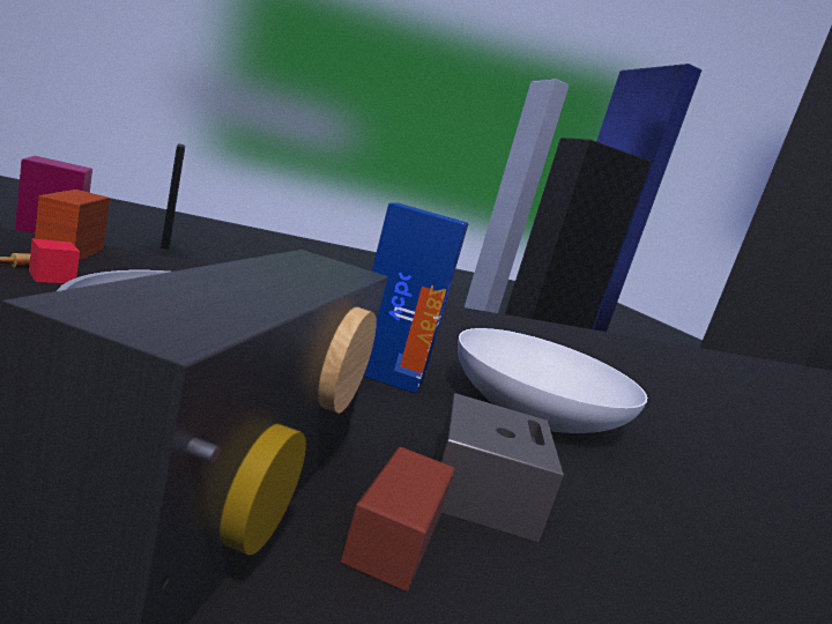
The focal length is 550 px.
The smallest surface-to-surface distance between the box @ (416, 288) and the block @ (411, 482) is 14 cm.
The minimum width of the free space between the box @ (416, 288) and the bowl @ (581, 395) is 2 cm.
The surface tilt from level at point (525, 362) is 45°.
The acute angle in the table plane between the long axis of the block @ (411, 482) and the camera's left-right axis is 74°.
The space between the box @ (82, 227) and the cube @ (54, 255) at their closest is 3 cm.
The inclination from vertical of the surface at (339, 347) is 29°.
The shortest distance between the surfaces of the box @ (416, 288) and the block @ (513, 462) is 8 cm.
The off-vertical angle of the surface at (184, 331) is 90°.
